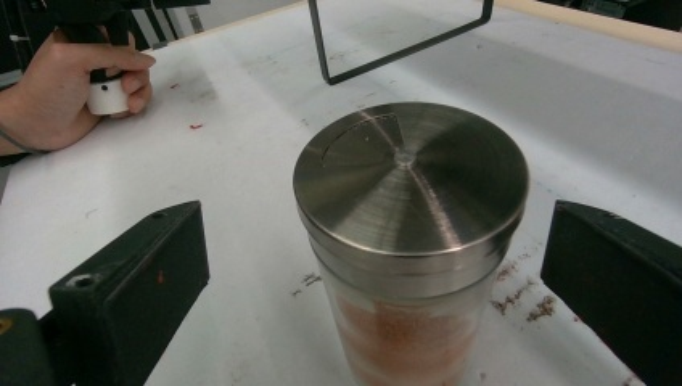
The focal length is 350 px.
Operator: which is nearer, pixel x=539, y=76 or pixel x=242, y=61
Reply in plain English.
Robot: I'd say pixel x=539, y=76.
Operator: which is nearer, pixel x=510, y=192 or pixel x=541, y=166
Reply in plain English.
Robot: I'd say pixel x=510, y=192.
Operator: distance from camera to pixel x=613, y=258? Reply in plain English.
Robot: 7.1 centimetres or so.
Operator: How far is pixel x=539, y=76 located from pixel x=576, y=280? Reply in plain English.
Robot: Roughly 25.3 centimetres.
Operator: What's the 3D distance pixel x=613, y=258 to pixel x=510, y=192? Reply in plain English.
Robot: Around 2.8 centimetres.
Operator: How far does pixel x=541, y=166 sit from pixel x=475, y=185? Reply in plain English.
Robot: ~17.1 centimetres
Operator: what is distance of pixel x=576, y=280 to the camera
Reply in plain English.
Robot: Depth: 8.2 centimetres.
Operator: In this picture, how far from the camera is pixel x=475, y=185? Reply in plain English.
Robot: Its depth is about 6.7 centimetres.
